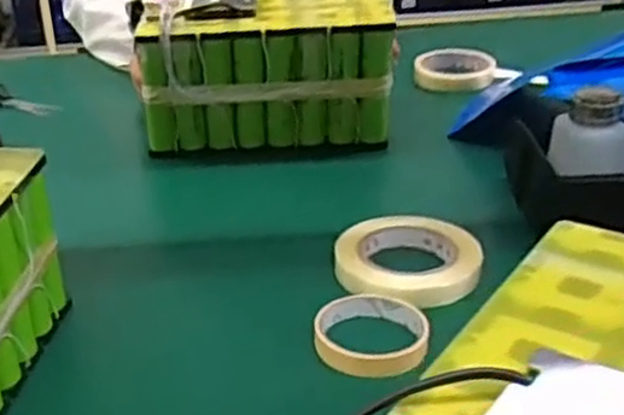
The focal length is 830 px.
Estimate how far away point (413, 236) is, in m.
0.70
